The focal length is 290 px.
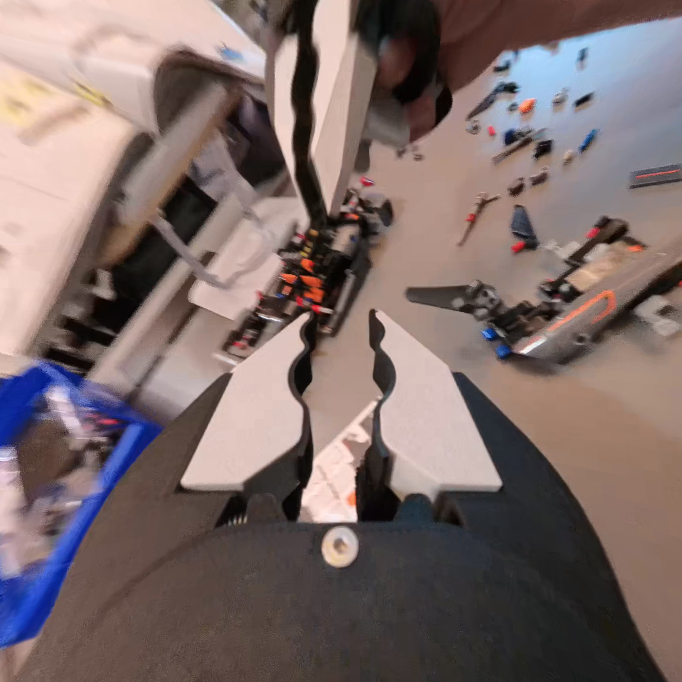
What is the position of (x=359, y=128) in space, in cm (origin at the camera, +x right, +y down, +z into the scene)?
(0.8, -9.2, 12.7)

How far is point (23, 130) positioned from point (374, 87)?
0.305 meters

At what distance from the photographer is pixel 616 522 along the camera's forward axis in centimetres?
16.0

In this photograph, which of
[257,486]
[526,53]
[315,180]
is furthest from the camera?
[526,53]

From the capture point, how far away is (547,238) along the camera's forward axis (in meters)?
0.253

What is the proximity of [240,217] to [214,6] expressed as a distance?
266 millimetres

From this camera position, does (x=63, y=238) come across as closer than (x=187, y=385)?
Yes

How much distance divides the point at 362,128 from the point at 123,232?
26.8 centimetres

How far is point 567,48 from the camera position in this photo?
0.347 meters

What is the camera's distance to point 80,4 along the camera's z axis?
13.09 inches

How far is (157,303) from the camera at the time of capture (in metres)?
0.545

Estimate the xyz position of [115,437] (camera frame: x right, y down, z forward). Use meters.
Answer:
(-0.270, 0.116, 0.352)

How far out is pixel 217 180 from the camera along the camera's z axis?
8.522 feet

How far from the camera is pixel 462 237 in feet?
0.949

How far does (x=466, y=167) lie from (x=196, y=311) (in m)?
0.433

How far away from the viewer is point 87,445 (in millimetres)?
332

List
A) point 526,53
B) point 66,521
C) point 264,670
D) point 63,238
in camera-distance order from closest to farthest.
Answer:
point 264,670 < point 63,238 < point 66,521 < point 526,53

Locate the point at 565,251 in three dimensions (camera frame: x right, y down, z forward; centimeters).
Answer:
(17.1, -6.8, 22.1)

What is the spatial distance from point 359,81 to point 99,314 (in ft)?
6.438

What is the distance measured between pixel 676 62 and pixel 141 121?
50.4 centimetres

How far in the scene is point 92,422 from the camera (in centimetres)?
35.3

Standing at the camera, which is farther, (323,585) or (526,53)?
(526,53)

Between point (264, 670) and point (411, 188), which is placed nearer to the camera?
point (264, 670)
